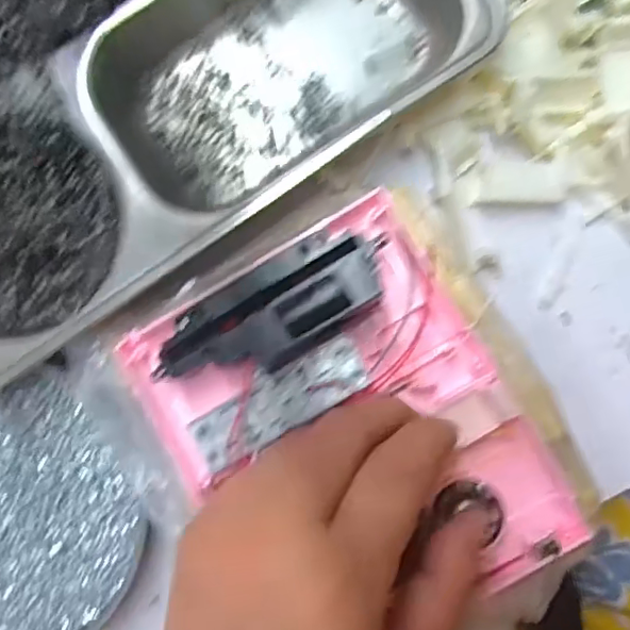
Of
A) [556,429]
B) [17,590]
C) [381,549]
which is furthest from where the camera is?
[17,590]

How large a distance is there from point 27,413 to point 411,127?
0.724 feet

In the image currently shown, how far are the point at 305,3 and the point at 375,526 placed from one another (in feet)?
0.81

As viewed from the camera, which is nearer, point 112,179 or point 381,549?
point 381,549

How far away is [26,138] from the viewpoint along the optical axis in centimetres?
26.9

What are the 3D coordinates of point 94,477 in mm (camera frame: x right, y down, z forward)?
(-101, 74, 286)

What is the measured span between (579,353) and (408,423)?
12.1 centimetres

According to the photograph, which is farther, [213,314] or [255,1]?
[255,1]

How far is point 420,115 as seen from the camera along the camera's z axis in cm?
28.3

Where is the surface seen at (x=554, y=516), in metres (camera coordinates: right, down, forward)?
(0.098, 0.083, 0.255)

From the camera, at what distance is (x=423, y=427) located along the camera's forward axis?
0.693ft

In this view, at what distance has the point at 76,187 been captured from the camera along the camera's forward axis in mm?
271

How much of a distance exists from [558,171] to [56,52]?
8.94 inches

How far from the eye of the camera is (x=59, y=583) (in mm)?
281

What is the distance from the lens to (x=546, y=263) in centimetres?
29.3

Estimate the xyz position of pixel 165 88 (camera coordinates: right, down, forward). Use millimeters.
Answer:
(-71, -108, 297)

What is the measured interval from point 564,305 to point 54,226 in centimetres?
23.2

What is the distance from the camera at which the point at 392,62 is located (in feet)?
0.97

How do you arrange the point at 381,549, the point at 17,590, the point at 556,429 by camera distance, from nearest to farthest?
1. the point at 381,549
2. the point at 556,429
3. the point at 17,590

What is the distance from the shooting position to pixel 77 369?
27.1 cm

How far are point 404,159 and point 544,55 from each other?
7.5 cm

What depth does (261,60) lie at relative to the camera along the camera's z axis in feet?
0.98
